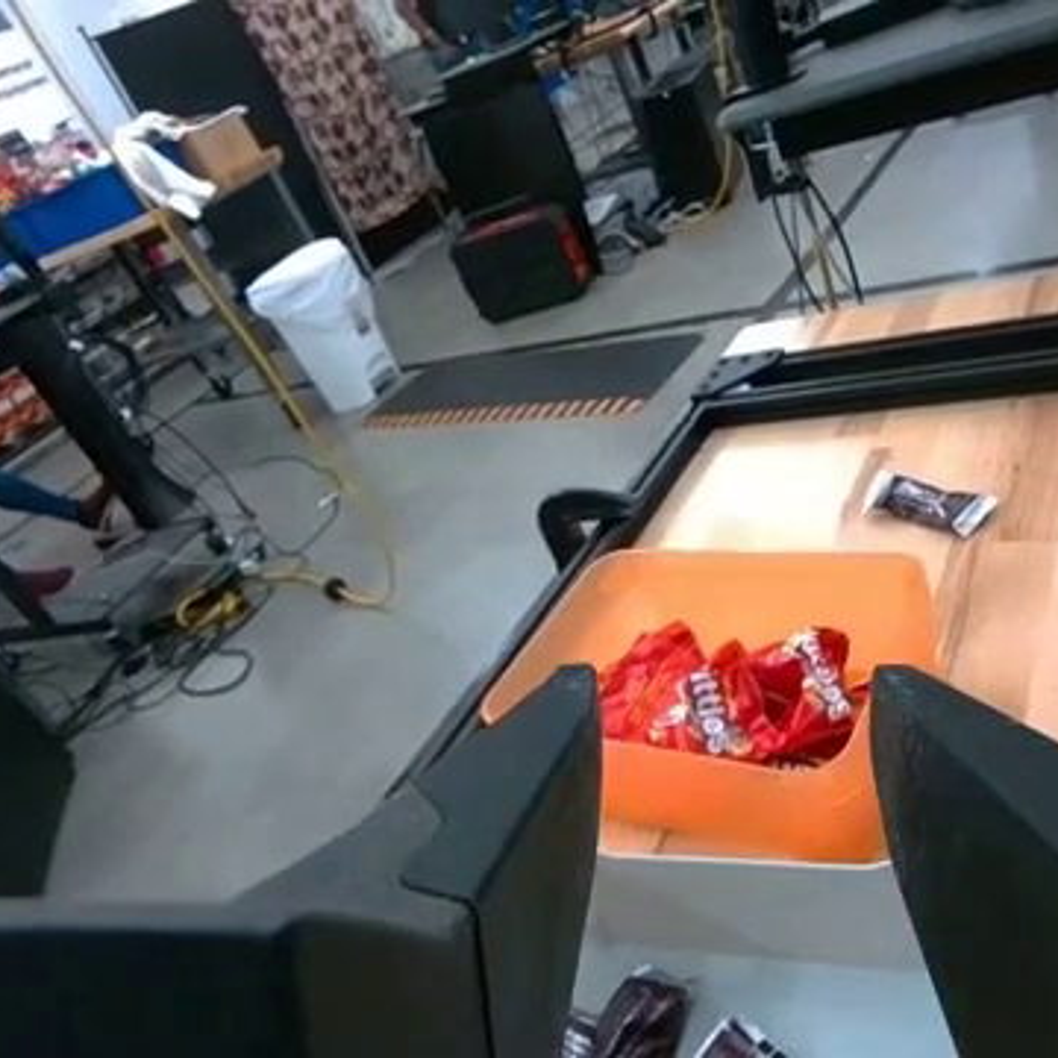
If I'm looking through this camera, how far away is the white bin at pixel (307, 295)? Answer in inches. 150.1 in
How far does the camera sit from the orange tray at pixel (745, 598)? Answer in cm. 47.7 cm
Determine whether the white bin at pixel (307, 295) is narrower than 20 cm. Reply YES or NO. NO
